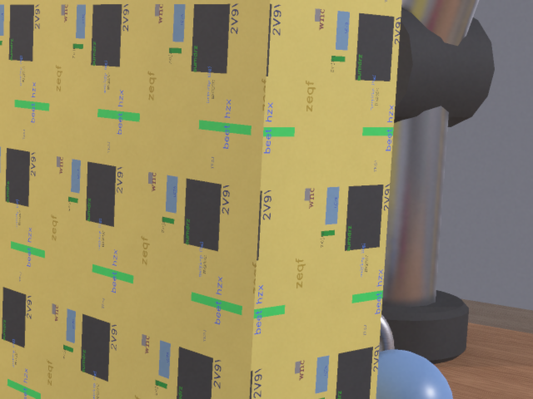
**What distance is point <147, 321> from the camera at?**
approximately 0.36 meters

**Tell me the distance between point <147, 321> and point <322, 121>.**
approximately 0.09 meters

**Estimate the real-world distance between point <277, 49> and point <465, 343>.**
approximately 0.50 meters

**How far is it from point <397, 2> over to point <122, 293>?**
approximately 0.13 meters

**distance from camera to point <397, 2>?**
approximately 0.35 meters

